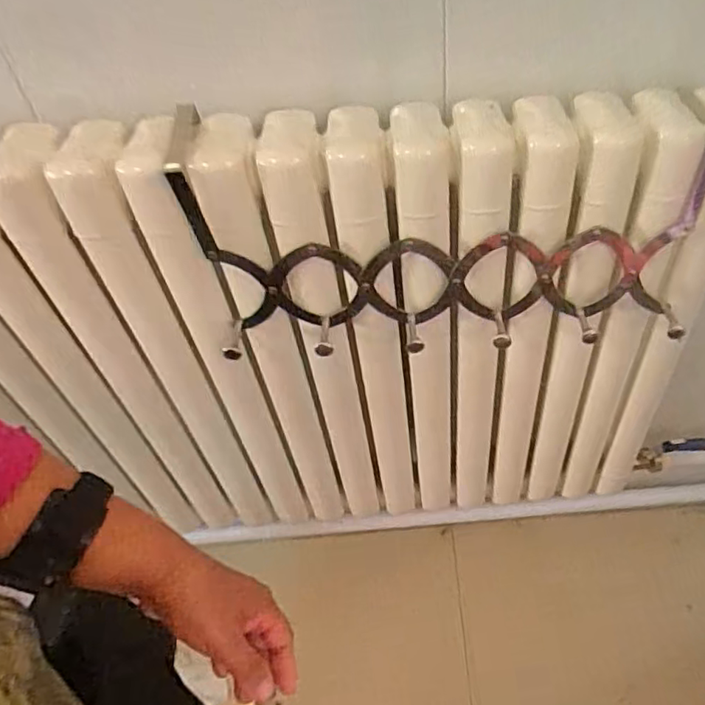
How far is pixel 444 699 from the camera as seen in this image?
111.6 cm

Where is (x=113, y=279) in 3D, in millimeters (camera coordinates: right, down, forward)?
(-228, -75, 612)

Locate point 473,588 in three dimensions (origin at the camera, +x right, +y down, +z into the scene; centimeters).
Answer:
(26.7, 50.1, 124.1)

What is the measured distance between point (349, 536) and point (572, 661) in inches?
20.27

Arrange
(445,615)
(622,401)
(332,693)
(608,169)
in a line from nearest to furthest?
(608,169) → (622,401) → (332,693) → (445,615)

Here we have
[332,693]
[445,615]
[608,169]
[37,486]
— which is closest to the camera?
[37,486]

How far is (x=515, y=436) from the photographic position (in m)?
0.841

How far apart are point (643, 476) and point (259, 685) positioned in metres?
0.974

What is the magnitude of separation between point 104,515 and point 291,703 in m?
0.848

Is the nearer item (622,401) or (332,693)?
(622,401)

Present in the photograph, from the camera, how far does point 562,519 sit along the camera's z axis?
1236mm

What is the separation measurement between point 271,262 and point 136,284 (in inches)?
5.72

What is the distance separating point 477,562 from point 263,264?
0.945 metres

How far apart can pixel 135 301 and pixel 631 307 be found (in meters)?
0.528

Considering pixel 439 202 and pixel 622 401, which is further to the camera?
pixel 622 401

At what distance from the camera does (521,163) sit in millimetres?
495

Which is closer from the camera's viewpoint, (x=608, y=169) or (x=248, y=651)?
(x=248, y=651)

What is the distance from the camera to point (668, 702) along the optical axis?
1.005 m

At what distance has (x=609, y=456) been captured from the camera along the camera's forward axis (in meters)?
0.859

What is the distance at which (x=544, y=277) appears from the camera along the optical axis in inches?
22.73

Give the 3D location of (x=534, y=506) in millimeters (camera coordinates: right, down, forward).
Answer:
(341, 283, 1050)

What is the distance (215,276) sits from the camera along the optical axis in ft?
1.956

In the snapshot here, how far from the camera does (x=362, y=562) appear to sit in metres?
1.271
